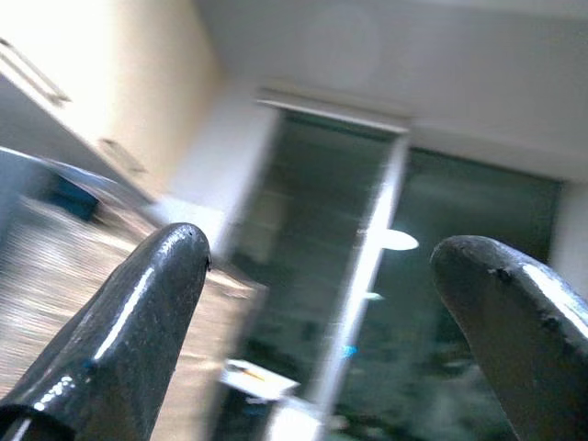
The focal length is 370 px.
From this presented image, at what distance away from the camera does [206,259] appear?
9.8 centimetres

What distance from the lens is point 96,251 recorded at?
0.890ft

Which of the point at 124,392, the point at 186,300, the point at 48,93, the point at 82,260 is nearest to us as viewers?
the point at 124,392

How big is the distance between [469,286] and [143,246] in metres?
0.072

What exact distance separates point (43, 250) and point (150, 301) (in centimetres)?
21.5

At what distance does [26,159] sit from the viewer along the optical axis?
0.218m

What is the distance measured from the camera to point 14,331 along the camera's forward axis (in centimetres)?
22.4

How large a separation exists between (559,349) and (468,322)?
0.019 meters

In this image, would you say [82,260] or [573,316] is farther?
[82,260]

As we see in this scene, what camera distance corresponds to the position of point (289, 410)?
106.7 cm

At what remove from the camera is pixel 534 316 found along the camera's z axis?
0.064 m

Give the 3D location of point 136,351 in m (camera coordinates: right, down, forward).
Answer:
(-0.026, 0.023, 0.060)

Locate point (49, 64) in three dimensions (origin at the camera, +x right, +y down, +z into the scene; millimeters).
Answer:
(-556, -337, 824)

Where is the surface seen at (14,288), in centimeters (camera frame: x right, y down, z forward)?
(-17.0, 4.7, 22.0)

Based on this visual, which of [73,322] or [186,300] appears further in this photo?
[186,300]

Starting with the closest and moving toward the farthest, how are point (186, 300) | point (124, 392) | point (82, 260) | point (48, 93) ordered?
point (124, 392), point (186, 300), point (82, 260), point (48, 93)

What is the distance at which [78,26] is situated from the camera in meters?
0.855

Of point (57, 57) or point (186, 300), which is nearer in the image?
point (186, 300)

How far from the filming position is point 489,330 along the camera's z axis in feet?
0.237

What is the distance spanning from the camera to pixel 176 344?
7.8cm

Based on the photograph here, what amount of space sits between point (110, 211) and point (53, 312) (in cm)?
8.1

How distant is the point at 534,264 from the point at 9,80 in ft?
3.295
